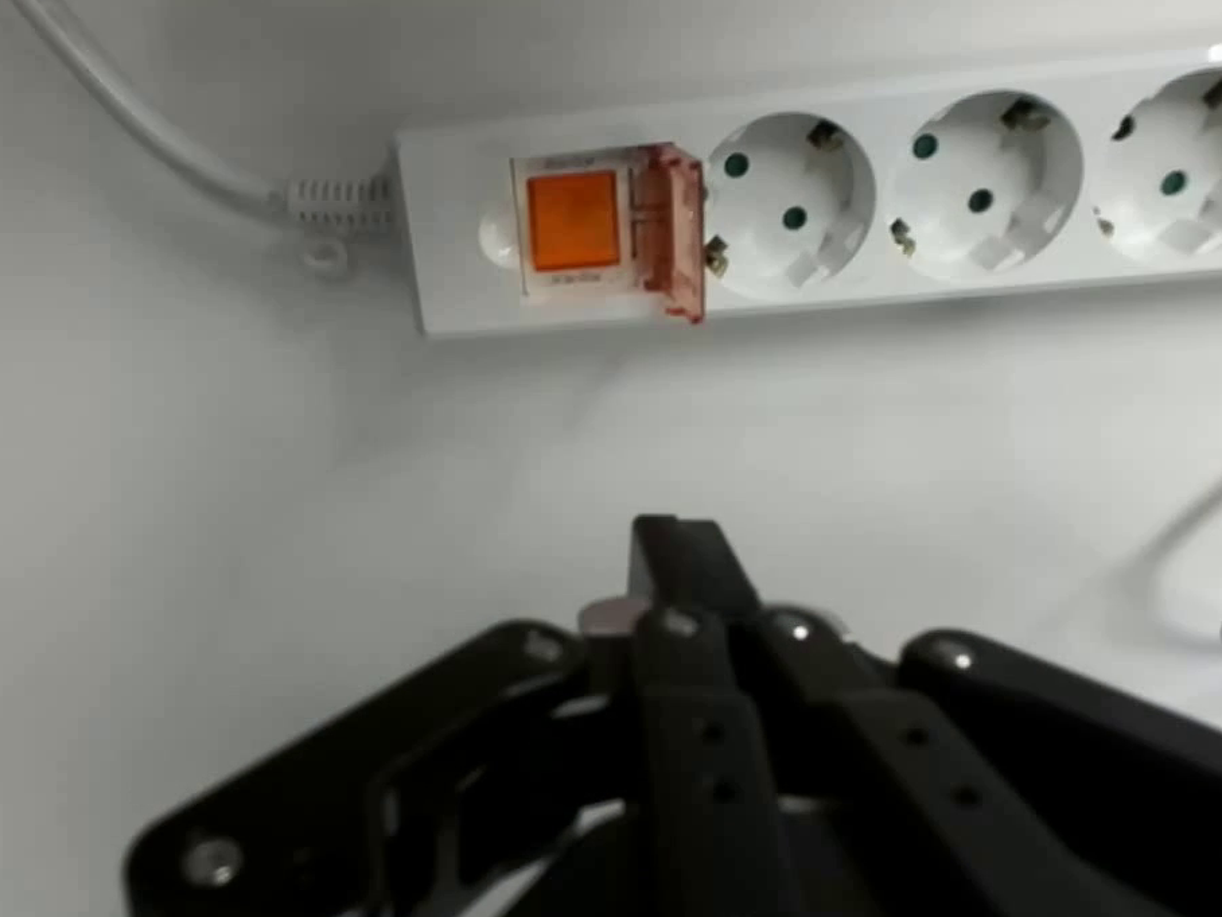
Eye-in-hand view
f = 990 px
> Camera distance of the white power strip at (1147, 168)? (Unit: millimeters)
224 mm.
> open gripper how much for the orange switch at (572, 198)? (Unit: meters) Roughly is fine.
0.02 m.
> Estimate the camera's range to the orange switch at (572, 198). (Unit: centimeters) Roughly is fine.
23 cm.
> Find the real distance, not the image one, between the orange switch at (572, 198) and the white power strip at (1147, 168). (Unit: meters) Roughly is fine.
0.13 m.
